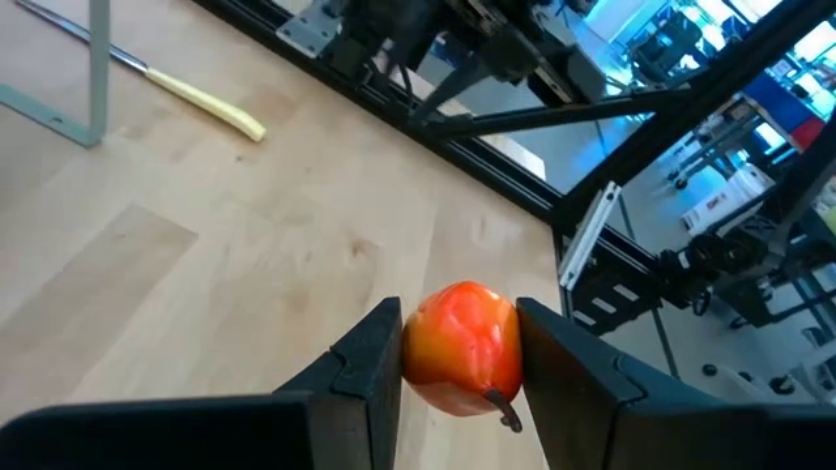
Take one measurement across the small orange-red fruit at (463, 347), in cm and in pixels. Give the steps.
Physical span ~ 3.0 cm
Edges: (460, 415), (466, 281)
Span in the image = sqrt((466 - 460)**2 + (415 - 281)**2) = 134 px
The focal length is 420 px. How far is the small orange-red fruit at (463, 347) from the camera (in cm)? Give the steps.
Depth = focal length * physical span / span in the image = 420 * 3.0 / 134 = 9.4 cm
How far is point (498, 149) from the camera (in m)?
0.659
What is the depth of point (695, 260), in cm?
64.7
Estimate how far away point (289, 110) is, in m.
0.453
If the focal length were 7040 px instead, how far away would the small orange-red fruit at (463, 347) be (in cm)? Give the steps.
Depth = focal length * physical span / span in the image = 7040 * 3.0 / 134 = 157.6 cm
